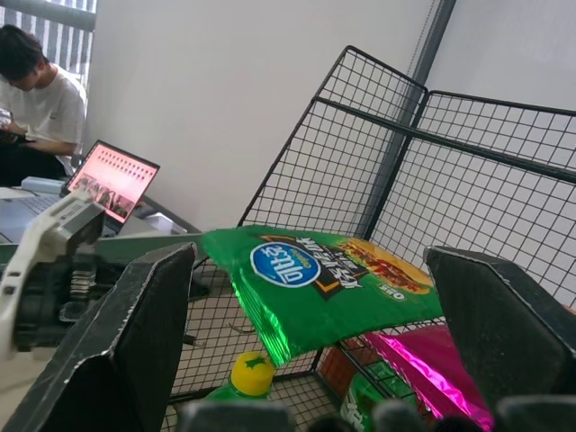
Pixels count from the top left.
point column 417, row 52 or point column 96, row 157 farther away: point column 96, row 157
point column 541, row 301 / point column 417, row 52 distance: 84 cm
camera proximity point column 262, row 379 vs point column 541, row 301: point column 541, row 301
